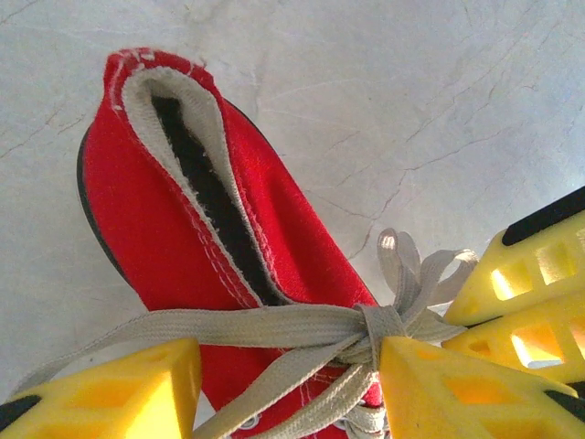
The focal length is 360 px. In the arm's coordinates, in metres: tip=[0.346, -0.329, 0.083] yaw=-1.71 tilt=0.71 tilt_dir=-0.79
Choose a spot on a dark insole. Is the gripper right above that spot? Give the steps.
Dark insole: at (210, 201)
Spot straight below the gripper: (290, 356)
Offset right in the picture: about -0.022 m
Offset up in the picture: about 0.039 m
Picture right, in the arm's axes = (cos(yaw), sin(yaw)) = (cos(-1.71), sin(-1.71)) = (-0.139, -0.990)
Picture up, in the arm's axes = (-sin(yaw), cos(yaw)) = (0.990, -0.139)
Move = offset right * picture right + offset up * picture up = -0.022 * (-0.139, -0.990) + 0.039 * (0.990, -0.139) = (0.042, 0.016) m
Goal = tip + move = (0.346, -0.329) + (0.042, 0.016) = (0.388, -0.313) m
Distance to move = sqrt(0.042^2 + 0.016^2) = 0.045 m
Lined up (within 0.02 m)? 0.045 >= 0.02, so no
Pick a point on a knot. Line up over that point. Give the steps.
Knot: at (379, 325)
Spot straight below the gripper: (290, 356)
Offset right in the picture: about 0.020 m
Offset up in the picture: about 0.009 m
Picture right, in the arm's axes = (cos(yaw), sin(yaw)) = (cos(-1.71), sin(-1.71)) = (-0.139, -0.990)
Picture up, in the arm's axes = (-sin(yaw), cos(yaw)) = (0.990, -0.139)
Move = offset right * picture right + offset up * picture up = 0.020 * (-0.139, -0.990) + 0.009 * (0.990, -0.139) = (0.006, -0.021) m
Goal = tip + move = (0.346, -0.329) + (0.006, -0.021) = (0.352, -0.350) m
Distance to move = sqrt(0.006^2 + (-0.021)^2) = 0.022 m
Lined up before the move (within 0.02 m)? 0.022 >= 0.02, so no
